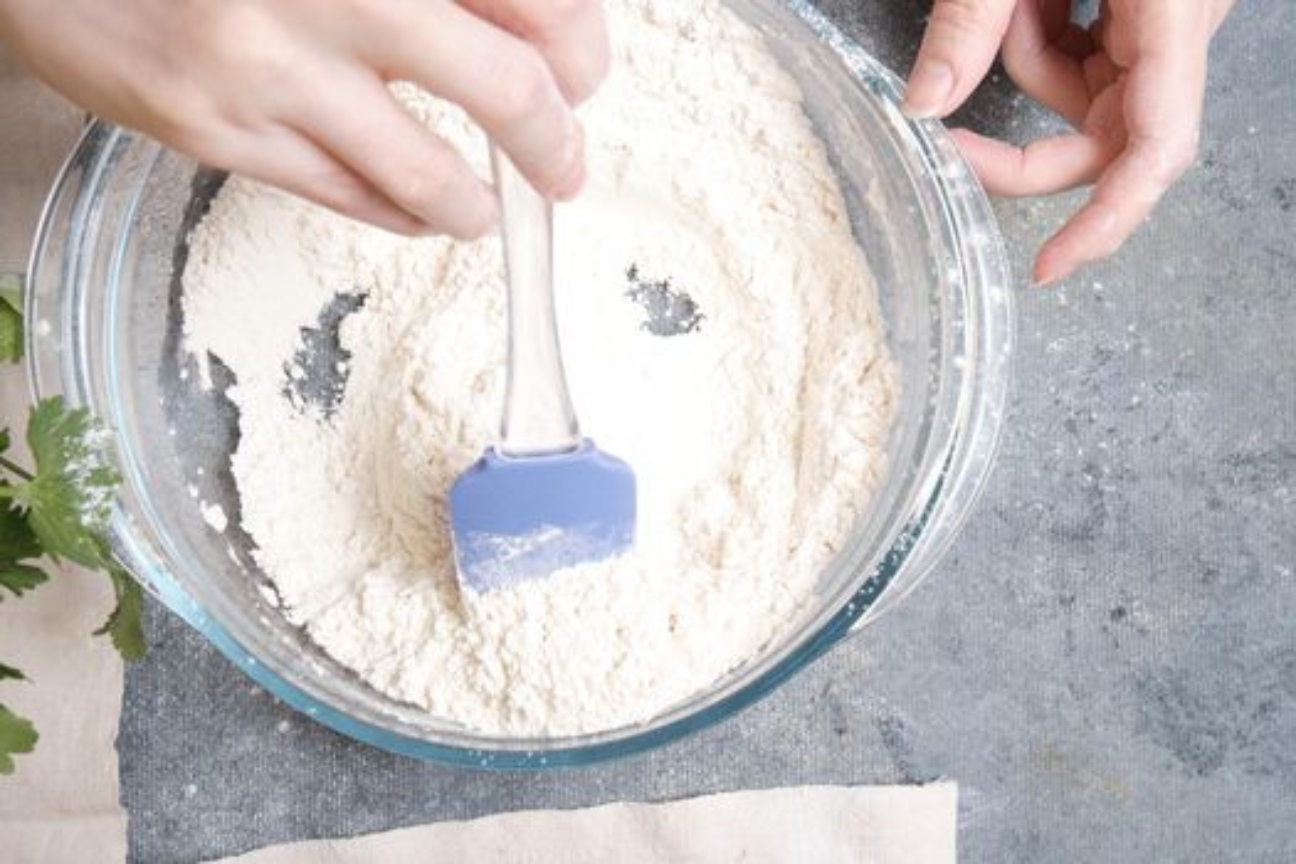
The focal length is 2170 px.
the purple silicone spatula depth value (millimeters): 621
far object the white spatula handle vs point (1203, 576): point (1203, 576)
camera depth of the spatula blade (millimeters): 623
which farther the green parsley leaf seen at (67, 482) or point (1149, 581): point (1149, 581)
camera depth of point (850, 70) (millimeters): 646
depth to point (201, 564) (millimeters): 655
